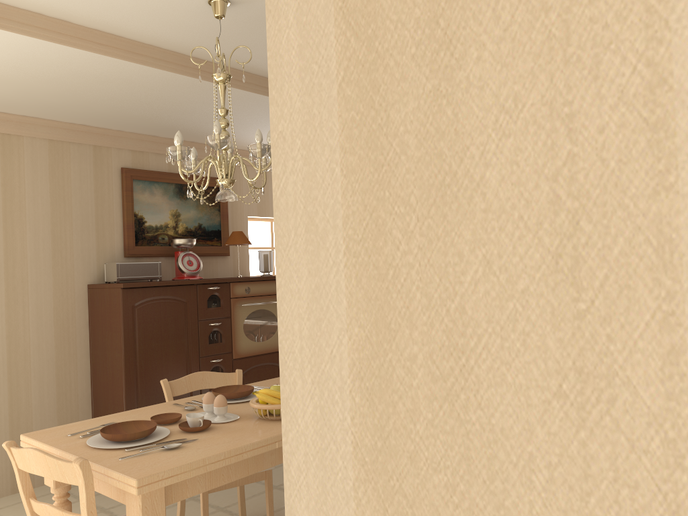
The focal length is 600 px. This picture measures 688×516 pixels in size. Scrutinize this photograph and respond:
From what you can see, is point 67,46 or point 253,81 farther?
point 253,81

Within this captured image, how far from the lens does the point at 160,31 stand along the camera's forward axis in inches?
116

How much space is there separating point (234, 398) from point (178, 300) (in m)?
1.68

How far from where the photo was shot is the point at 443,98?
0.26 meters

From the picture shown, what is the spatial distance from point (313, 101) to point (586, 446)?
0.21 meters

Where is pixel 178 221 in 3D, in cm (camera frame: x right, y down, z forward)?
(-136, -30, 489)

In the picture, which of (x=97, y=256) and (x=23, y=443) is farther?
(x=97, y=256)

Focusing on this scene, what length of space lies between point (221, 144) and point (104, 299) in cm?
223

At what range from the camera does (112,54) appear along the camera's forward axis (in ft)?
9.84

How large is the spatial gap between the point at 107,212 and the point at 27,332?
40.1 inches

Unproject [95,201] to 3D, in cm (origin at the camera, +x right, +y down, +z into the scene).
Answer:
(-183, -41, 439)

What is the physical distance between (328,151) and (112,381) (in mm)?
4204

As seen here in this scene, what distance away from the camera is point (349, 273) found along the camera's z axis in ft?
0.97

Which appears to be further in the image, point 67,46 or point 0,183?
point 0,183

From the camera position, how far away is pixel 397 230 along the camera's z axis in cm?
28

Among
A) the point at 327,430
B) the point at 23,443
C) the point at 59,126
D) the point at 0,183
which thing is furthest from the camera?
the point at 59,126

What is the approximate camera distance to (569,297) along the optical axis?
22cm

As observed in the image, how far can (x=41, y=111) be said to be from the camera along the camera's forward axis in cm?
392

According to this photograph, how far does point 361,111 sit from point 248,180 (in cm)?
230

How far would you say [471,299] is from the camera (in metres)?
0.25

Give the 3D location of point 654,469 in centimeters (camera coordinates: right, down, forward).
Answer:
(11, 7, 21)

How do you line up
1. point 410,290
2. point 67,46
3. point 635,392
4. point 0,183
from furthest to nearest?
point 0,183 → point 67,46 → point 410,290 → point 635,392

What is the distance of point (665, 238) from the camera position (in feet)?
0.66
